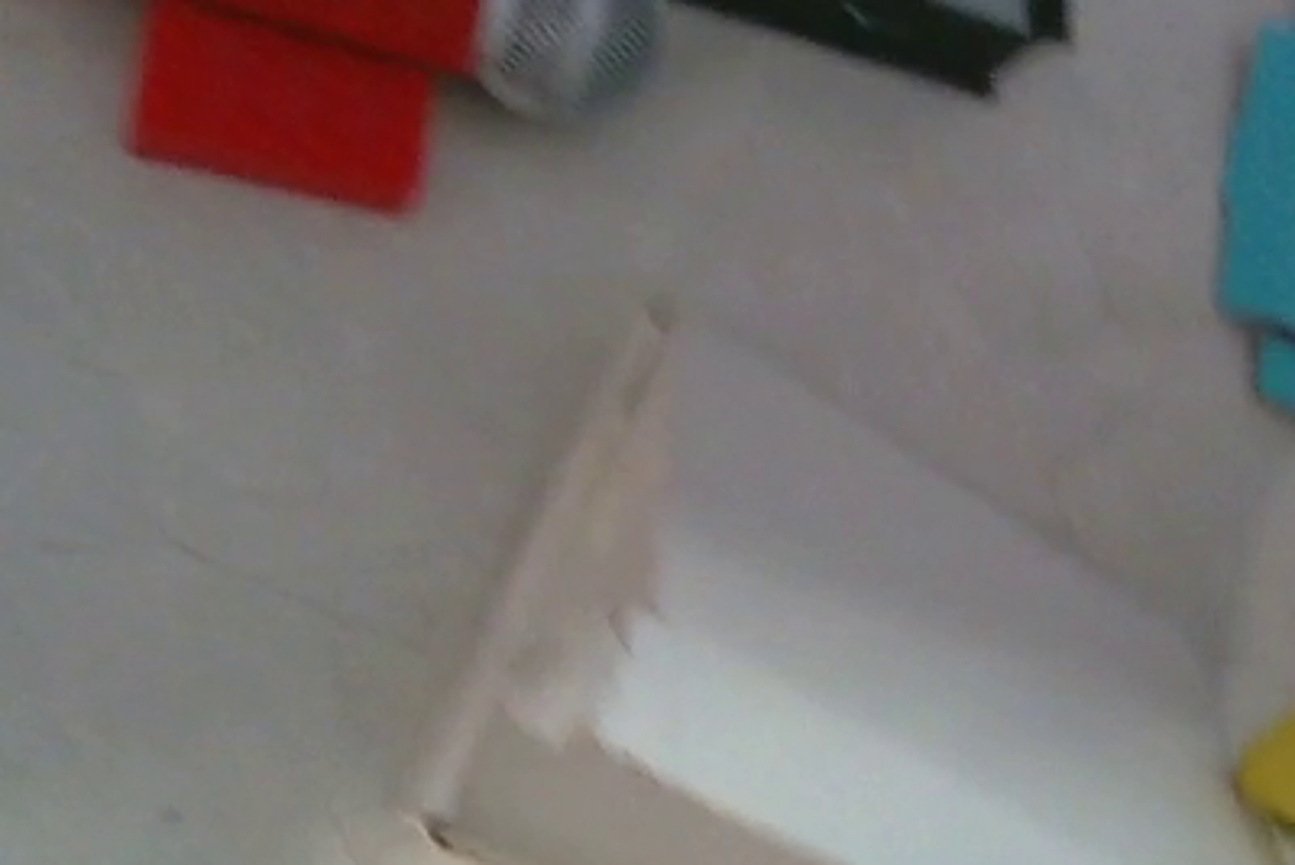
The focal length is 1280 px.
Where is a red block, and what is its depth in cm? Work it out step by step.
Position in the image: (247, 102)
Endpoints: (266, 181), (300, 36)
Span in the image = sqrt((300 - 266)^2 + (181 - 36)^2) = 149 px
Actual span ≈ 3.4 cm
Distance = focal length * actual span / span in the image = 1280 * 3.4 / 149 = 29.2 cm
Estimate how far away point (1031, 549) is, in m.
0.36
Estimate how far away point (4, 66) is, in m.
0.28
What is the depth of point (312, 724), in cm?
28.5
